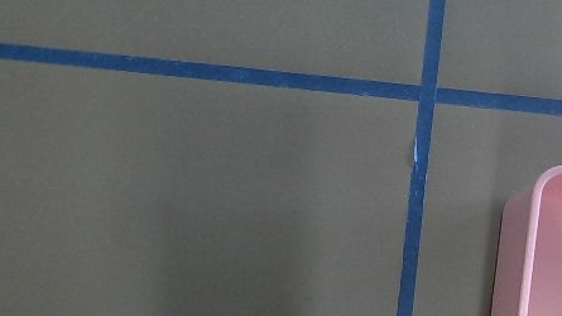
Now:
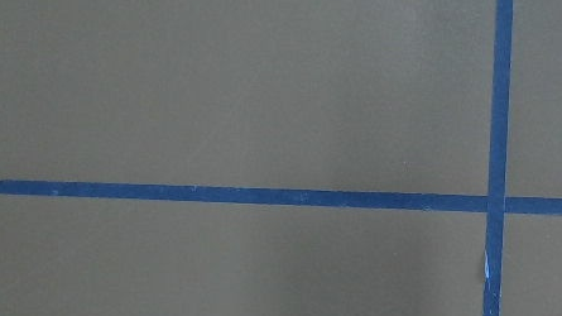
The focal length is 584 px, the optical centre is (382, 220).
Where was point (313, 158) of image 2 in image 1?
[254, 37]
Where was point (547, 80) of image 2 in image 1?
out of view
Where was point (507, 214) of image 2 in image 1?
[437, 104]
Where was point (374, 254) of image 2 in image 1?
[310, 135]
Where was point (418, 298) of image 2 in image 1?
[350, 178]
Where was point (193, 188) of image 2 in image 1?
[129, 58]
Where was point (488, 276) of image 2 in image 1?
[416, 160]
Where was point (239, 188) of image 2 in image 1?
[177, 62]
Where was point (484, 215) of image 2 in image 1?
[416, 103]
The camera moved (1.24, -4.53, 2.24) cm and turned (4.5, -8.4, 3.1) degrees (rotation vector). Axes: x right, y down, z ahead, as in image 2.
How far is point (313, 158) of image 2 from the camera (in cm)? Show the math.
In image 1: (254, 37)
Lens distortion: small
Without the rotation = (254, 37) rotated by (-4.5, 8.4, -3.1) degrees = (335, 94)
Parallax in y = 94 - 158 = -64 px
Pixels from centre = 94 - 220 = -126 px
Depth = (focal length * move down - pixels from centre * move ahead) / parallax = (584 * (-4.53) - (-126) * 2.24) / (-64) = (-2645.52 - (-282.24)) / (-64) = -2363.28 / (-64) = 36.9 cm
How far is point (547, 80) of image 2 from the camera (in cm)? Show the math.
In image 1: out of view, so can't triangulate
Estimated depth: about 35.2 cm
